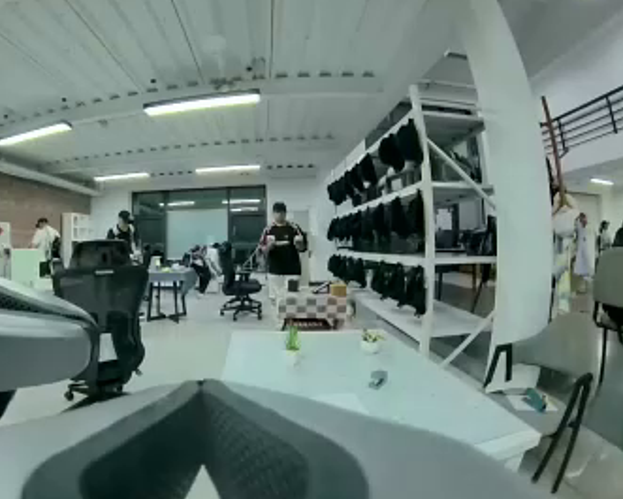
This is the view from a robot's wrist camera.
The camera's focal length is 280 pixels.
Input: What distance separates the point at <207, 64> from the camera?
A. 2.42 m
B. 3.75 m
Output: A
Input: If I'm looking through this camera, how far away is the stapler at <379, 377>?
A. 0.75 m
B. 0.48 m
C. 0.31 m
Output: A
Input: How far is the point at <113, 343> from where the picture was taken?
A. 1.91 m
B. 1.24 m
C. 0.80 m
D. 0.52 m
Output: B
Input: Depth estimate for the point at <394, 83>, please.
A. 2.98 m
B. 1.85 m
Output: A
